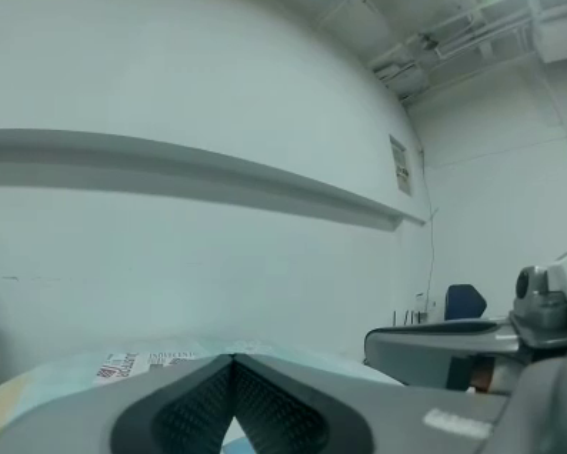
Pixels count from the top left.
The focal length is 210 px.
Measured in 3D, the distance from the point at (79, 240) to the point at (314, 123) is 128.8 centimeters.
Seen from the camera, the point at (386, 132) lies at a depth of 192.6 centimeters.
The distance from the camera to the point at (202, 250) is 84.2 centimeters.
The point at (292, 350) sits 68.4 centimeters from the camera.
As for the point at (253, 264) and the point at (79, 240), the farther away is the point at (253, 264).
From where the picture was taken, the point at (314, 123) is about 122.3 centimeters away.
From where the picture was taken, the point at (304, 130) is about 115.2 centimeters away.
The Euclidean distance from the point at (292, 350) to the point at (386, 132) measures 200.2 centimeters.
